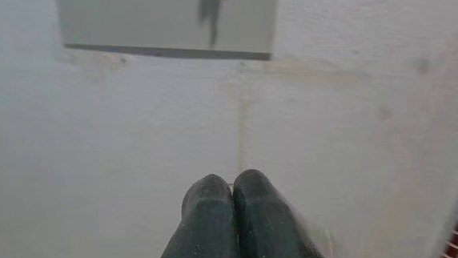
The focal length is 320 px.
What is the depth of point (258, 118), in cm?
43.3
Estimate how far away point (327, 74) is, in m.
0.39
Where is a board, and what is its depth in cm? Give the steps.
Pixel: (166, 16)
Edge pixels: (58, 20), (275, 20)
Size in pixels = 275 - 58 = 217 px
Physical size ≈ 29.0 cm
Depth = focal length · physical size / size in pixels = 320 · 29.0 / 217 = 42.8 cm
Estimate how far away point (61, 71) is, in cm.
47.0
